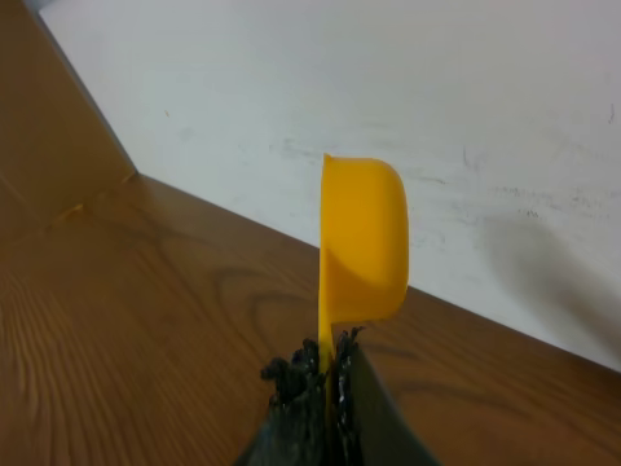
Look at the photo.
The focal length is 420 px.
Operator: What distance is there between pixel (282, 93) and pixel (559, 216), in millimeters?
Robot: roughly 253 millimeters
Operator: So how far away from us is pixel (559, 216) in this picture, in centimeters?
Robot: roughly 26.0 centimeters
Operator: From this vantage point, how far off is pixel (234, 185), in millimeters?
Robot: roughly 602 millimeters
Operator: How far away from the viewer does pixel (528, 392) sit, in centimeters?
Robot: roughly 31.0 centimeters
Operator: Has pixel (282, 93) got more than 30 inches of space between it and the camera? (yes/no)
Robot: no
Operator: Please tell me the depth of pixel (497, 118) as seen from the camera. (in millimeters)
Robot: roughly 251 millimeters
